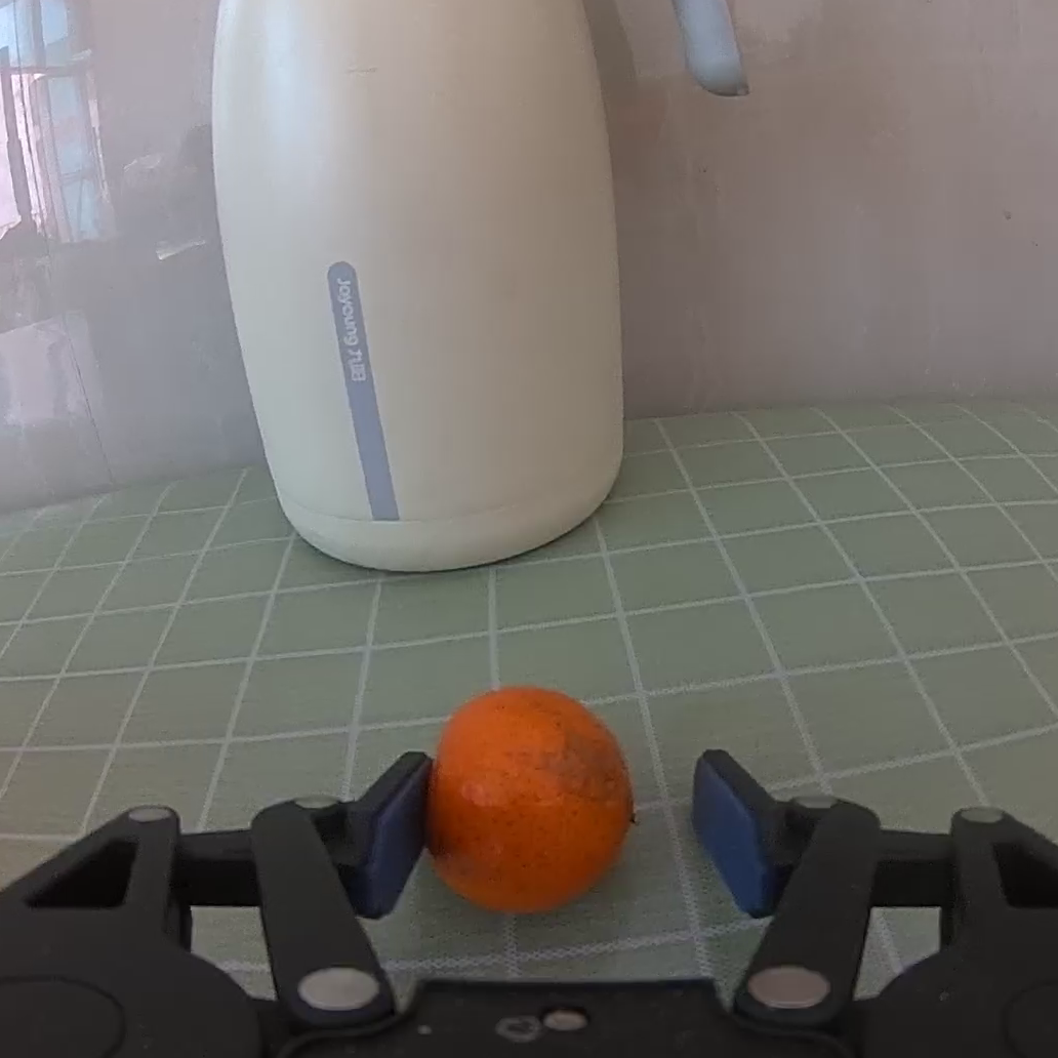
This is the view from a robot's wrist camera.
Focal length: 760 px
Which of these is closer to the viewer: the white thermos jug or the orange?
the orange
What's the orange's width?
approx. 3.6 centimetres
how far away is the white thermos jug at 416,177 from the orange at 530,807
approx. 15.6 centimetres
